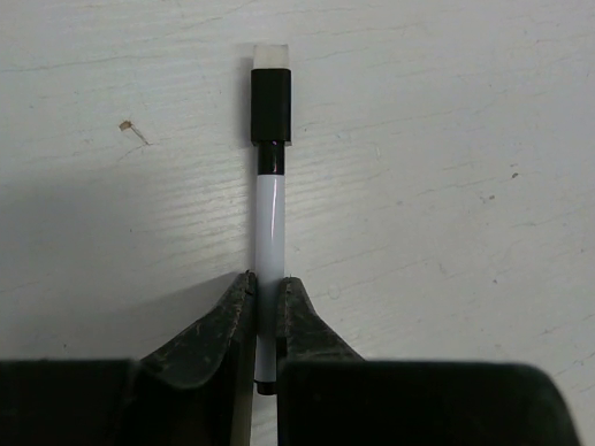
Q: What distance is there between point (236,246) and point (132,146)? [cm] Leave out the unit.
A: 4.5
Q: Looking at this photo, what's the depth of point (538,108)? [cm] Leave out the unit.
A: 19.2
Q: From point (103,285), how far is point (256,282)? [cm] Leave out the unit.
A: 4.6
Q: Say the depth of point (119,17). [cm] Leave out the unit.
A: 13.7
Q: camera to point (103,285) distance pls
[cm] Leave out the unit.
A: 13.4
